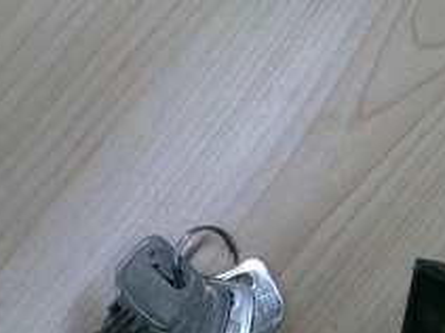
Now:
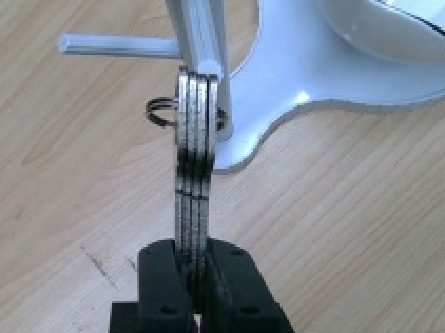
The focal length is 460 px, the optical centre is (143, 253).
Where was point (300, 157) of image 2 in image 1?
out of view
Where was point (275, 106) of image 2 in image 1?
out of view
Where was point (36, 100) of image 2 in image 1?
out of view
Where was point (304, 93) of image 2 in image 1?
out of view
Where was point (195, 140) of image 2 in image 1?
moved
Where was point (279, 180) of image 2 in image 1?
out of view
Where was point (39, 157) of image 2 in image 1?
out of view
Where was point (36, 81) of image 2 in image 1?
out of view
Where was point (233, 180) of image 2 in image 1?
out of view
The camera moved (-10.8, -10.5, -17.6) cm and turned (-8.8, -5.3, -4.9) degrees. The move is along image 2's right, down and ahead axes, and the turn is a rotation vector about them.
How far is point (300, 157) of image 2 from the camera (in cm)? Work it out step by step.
Match in image 1: out of view, so can't triangulate
Estimated depth: about 31.5 cm
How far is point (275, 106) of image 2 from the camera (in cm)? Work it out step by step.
Match in image 1: out of view, so can't triangulate
Estimated depth: about 30.7 cm
